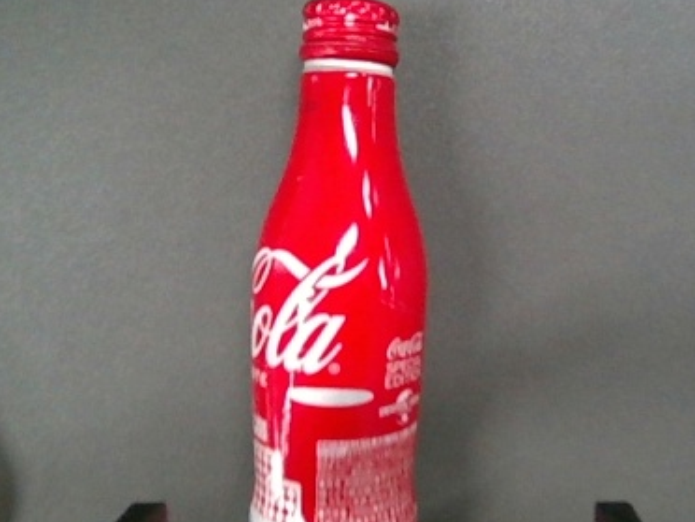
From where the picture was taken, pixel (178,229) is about 245 mm away.
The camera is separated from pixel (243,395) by 248 mm.
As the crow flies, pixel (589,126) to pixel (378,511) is 137 mm.
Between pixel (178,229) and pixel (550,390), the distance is 135 mm.
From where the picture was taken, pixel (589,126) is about 229 mm away.
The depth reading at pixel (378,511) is 202 mm.
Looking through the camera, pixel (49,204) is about 248 mm away.
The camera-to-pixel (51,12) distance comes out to 242 mm.
